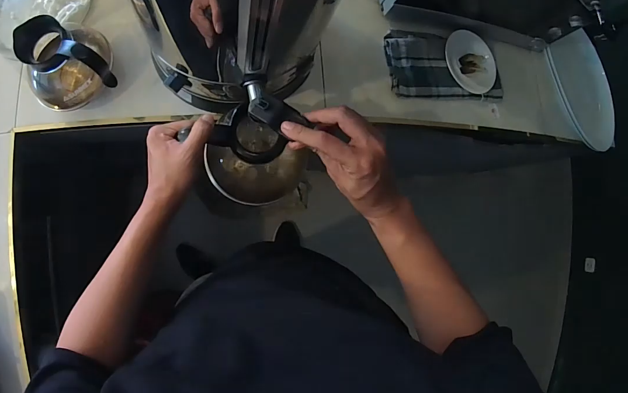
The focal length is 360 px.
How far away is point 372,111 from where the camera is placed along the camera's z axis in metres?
0.675

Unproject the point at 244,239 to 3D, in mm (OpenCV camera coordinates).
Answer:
(-289, 180, 1488)

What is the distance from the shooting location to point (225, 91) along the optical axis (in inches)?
21.99

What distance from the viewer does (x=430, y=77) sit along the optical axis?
0.684 metres

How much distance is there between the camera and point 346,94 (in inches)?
25.71

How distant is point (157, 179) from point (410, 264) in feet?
1.068

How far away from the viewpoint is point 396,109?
2.231 ft

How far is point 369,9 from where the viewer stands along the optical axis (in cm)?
69.6

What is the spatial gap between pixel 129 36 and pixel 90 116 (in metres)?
0.174

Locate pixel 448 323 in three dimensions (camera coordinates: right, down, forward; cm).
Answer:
(17.2, 15.1, 40.3)

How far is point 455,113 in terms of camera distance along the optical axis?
71.4 centimetres

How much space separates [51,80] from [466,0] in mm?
865

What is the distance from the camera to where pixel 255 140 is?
58.0 cm

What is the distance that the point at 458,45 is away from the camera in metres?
0.694

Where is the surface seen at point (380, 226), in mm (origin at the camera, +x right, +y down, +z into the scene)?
(80, 35, 428)
